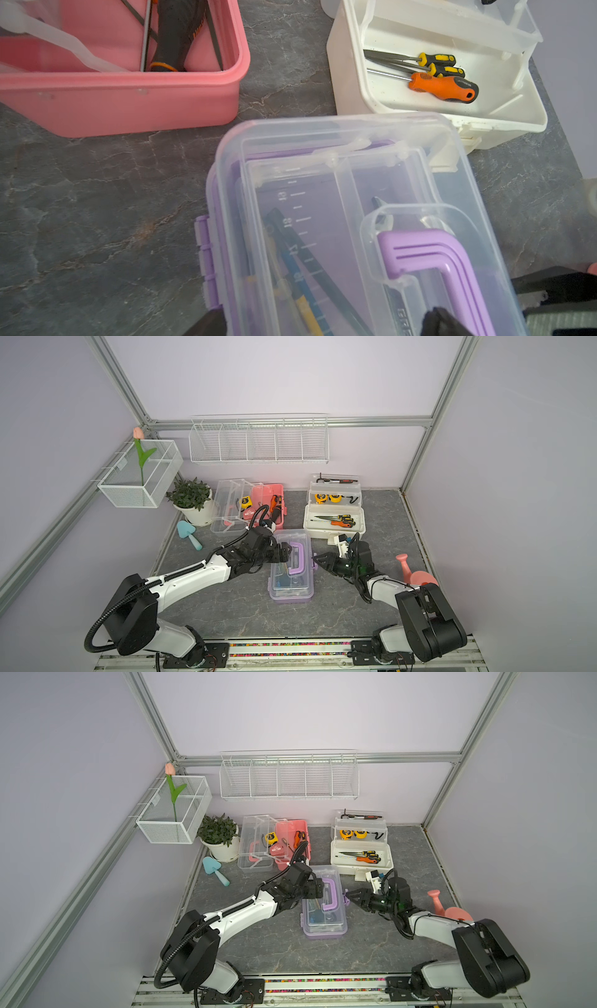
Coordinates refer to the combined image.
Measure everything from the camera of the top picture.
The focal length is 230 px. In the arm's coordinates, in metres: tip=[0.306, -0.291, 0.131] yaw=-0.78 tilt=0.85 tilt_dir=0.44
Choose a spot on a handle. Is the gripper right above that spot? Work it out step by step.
Handle: at (432, 249)
Spot straight below the gripper: (273, 296)
Error right in the image ≈ 0.057 m
Error up in the image ≈ 0.028 m
Image right, in the arm's axes = (cos(yaw), sin(yaw)) = (cos(-0.78), sin(-0.78)) = (0.711, -0.703)
Image up, in the arm's axes = (-sin(yaw), cos(yaw)) = (0.703, 0.711)
Move = error right × image right + error up × image up = 0.057 × (0.711, -0.703) + 0.028 × (0.703, 0.711) = (0.060, -0.020) m
Target = tip + move = (0.306, -0.291) + (0.060, -0.020) = (0.366, -0.311) m
Distance to move = √(0.060² + (-0.020)²) = 0.063 m
Lined up (within 0.02 m)? 0.063 ≥ 0.02, so no
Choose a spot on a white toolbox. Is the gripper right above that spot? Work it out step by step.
White toolbox: at (348, 82)
Spot straight below the gripper: (273, 296)
Error right in the image ≈ 0.055 m
Error up in the image ≈ 0.189 m
Image right, in the arm's axes = (cos(yaw), sin(yaw)) = (cos(-0.78), sin(-0.78)) = (0.711, -0.703)
Image up, in the arm's axes = (-sin(yaw), cos(yaw)) = (0.703, 0.711)
Move = error right × image right + error up × image up = 0.055 × (0.711, -0.703) + 0.189 × (0.703, 0.711) = (0.172, 0.096) m
Target = tip + move = (0.306, -0.291) + (0.172, 0.096) = (0.478, -0.195) m
Distance to move = √(0.172² + 0.096²) = 0.197 m
Lined up (within 0.02 m)? 0.197 ≥ 0.02, so no
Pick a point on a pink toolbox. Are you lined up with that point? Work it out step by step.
Pink toolbox: at (116, 99)
Spot straight below the gripper: (273, 296)
Error right in the image ≈ -0.117 m
Error up in the image ≈ 0.119 m
Image right, in the arm's axes = (cos(yaw), sin(yaw)) = (cos(-0.78), sin(-0.78)) = (0.711, -0.703)
Image up, in the arm's axes = (-sin(yaw), cos(yaw)) = (0.703, 0.711)
Move = error right × image right + error up × image up = -0.117 × (0.711, -0.703) + 0.119 × (0.703, 0.711) = (0.000, 0.167) m
Target = tip + move = (0.306, -0.291) + (0.000, 0.167) = (0.306, -0.124) m
Distance to move = √(0.000² + 0.167²) = 0.167 m
Lined up (within 0.02 m)? 0.167 ≥ 0.02, so no
